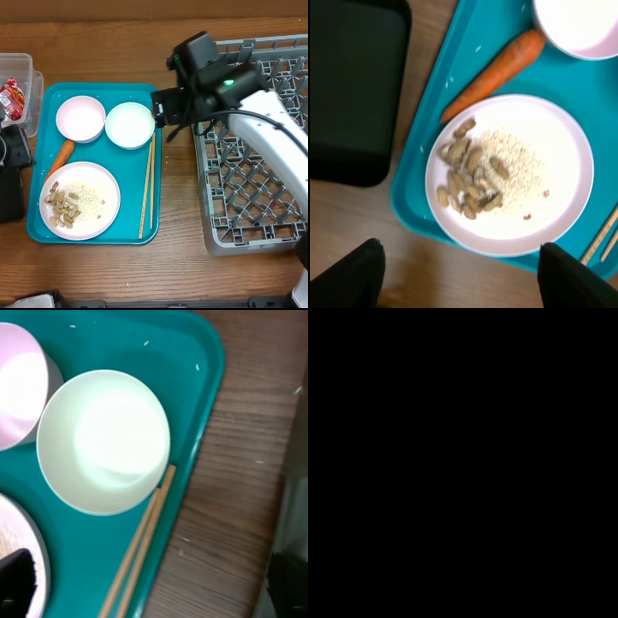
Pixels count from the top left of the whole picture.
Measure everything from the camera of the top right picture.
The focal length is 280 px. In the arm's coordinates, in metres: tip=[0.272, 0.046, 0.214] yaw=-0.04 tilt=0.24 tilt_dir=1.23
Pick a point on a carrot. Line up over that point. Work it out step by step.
Carrot: at (493, 72)
Going straight down, the gripper lands at: (447, 141)
Gap right in the image ~ 0.044 m
Gap up in the image ~ 0.072 m
Image right, in the arm's axes = (cos(yaw), sin(yaw)) = (cos(-0.04), sin(-0.04)) = (0.999, -0.040)
Image up, in the arm's axes = (-sin(yaw), cos(yaw)) = (0.040, 0.999)
Move = gap right * image right + gap up * image up = 0.044 * (0.999, -0.040) + 0.072 * (0.040, 0.999) = (0.047, 0.070) m
New position = tip + move = (0.272, 0.046) + (0.047, 0.070) = (0.319, 0.116) m
Length of the move = sqrt(0.047**2 + 0.070**2) = 0.084 m
Lined up before moving (within 0.02 m)? 0.084 >= 0.02, so no
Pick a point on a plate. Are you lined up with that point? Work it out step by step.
Plate: at (563, 171)
Going straight down, the gripper lands at: (447, 141)
Gap right in the image ~ 0.133 m
Gap up in the image ~ -0.035 m
Image right, in the arm's axes = (cos(yaw), sin(yaw)) = (cos(-0.04), sin(-0.04)) = (0.999, -0.040)
Image up, in the arm's axes = (-sin(yaw), cos(yaw)) = (0.040, 0.999)
Move = gap right * image right + gap up * image up = 0.133 * (0.999, -0.040) + (-0.035) * (0.040, 0.999) = (0.131, -0.040) m
New position = tip + move = (0.272, 0.046) + (0.131, -0.040) = (0.403, 0.006) m
Length of the move = sqrt(0.131**2 + (-0.040)**2) = 0.137 m
Lined up (within 0.02 m)? 0.137 >= 0.02, so no
